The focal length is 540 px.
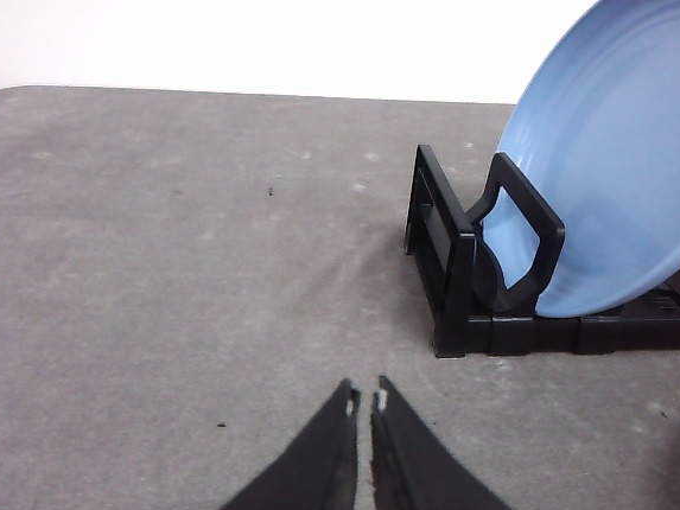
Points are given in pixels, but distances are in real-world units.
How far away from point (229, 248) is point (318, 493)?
0.318 metres

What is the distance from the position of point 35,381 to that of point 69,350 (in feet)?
0.078

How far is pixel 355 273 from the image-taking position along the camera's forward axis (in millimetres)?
363

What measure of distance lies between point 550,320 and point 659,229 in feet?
0.232

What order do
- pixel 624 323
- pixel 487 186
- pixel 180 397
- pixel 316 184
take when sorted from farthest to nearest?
pixel 316 184
pixel 487 186
pixel 624 323
pixel 180 397

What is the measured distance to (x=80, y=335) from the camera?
0.997ft

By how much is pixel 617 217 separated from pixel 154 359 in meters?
0.260

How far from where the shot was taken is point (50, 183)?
46.2 centimetres

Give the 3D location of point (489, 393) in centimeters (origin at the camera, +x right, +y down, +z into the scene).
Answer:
(7.7, 7.1, 27.4)

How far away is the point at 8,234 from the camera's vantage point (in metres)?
0.391

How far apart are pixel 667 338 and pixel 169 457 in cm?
27.2

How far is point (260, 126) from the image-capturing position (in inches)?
23.69

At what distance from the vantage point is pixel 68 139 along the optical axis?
1.786ft

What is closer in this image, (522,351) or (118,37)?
(522,351)

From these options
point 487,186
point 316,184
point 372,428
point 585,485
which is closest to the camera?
point 372,428

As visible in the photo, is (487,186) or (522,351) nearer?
(522,351)

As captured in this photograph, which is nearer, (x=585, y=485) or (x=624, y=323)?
(x=585, y=485)

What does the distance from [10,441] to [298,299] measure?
0.161 metres

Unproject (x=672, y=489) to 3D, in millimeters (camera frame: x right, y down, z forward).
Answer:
(145, 103, 228)

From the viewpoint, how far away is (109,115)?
0.607m

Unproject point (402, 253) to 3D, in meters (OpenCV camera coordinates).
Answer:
(0.046, -0.001, 0.389)

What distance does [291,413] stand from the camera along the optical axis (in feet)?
0.851

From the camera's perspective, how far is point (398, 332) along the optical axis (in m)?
0.313
